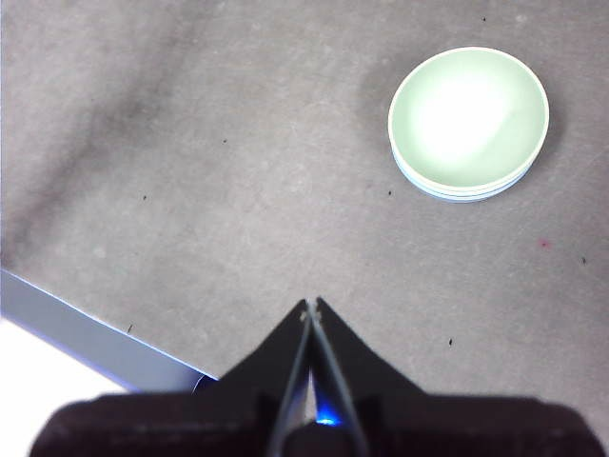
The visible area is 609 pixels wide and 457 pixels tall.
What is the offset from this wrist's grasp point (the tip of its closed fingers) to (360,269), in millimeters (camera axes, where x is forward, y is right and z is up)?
(321, 51, -20)

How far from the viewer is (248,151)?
20.47 inches

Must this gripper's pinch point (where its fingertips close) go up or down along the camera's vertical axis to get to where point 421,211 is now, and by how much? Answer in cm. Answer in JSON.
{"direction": "up", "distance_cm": 4.2}

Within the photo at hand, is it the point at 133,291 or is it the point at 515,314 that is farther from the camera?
the point at 133,291

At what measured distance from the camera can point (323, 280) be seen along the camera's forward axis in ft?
1.507

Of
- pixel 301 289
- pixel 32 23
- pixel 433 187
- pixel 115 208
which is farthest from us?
pixel 32 23

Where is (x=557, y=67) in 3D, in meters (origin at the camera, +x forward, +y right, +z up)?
(0.467, 0.266, 0.174)

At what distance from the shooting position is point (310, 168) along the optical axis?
1.633 ft

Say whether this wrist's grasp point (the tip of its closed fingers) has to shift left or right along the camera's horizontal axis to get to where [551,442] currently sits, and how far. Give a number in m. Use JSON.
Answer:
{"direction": "right", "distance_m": 0.030}

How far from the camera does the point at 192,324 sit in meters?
0.477

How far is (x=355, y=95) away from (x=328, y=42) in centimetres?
8.5

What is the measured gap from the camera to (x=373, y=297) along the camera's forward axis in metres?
0.444

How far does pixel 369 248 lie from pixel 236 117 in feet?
0.778

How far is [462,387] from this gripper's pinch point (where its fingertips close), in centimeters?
32.9

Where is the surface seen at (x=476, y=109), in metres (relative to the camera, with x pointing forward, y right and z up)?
(0.434, 0.165, 0.118)

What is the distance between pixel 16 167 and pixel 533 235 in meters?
0.651

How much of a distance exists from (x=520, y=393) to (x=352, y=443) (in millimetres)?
384

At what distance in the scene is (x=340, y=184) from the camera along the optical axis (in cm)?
48.5

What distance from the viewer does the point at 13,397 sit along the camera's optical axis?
517mm

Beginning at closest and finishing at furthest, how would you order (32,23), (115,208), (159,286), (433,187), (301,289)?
(433,187) → (301,289) → (159,286) → (115,208) → (32,23)

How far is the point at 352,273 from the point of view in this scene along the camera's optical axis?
455 millimetres

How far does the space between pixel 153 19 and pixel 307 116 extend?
28.7 cm

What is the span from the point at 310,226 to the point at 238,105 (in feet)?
0.618

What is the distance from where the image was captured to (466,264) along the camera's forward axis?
0.433m

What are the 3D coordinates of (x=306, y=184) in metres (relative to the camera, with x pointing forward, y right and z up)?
(0.493, -0.006, 0.049)

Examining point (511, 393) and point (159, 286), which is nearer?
point (511, 393)

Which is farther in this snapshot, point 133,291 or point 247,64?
point 247,64
